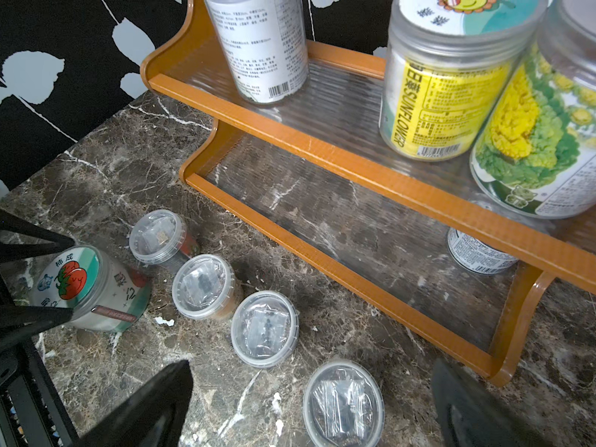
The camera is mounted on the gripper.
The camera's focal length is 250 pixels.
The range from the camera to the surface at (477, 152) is 0.178 m.
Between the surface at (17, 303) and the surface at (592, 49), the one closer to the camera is the surface at (592, 49).
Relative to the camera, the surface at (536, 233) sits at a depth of 0.156 m.
